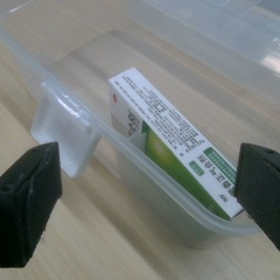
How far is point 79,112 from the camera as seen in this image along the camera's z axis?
19.0 cm

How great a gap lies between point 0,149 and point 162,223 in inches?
7.83

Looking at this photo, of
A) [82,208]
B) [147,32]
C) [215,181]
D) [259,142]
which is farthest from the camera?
[147,32]

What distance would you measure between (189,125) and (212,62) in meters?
0.20

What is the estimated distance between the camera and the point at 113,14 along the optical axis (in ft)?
1.29

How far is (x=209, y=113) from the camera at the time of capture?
12.23 inches

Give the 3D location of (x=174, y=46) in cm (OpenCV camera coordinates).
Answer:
(4.9, -13.6, 37.0)

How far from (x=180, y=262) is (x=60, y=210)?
0.407 ft

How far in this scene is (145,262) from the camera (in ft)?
0.75

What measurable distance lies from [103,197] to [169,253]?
0.269ft

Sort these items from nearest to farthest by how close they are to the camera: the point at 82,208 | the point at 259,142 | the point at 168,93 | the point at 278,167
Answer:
the point at 278,167, the point at 82,208, the point at 259,142, the point at 168,93

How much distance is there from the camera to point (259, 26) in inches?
15.44

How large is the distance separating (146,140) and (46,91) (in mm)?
93

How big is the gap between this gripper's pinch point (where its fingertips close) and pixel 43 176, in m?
0.05

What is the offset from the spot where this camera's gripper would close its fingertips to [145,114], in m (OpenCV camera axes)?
(0.002, -0.025, 0.075)

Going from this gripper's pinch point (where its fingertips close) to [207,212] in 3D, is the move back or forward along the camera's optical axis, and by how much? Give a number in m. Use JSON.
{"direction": "forward", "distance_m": 0.038}

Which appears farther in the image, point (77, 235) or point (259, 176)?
point (77, 235)

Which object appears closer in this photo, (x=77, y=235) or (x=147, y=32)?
(x=77, y=235)

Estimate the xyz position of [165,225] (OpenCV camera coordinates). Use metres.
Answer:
(0.024, 0.082, 0.244)

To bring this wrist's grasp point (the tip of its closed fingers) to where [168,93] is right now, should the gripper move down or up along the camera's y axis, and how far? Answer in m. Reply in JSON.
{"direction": "up", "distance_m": 0.065}

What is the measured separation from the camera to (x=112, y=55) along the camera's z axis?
361 mm

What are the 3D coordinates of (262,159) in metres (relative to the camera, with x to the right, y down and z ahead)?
(0.041, 0.006, 0.086)

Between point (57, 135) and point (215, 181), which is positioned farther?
point (57, 135)

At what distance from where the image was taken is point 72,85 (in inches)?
13.03

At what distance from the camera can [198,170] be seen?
166mm

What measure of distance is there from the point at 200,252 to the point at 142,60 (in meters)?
0.25

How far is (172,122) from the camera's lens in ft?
0.60
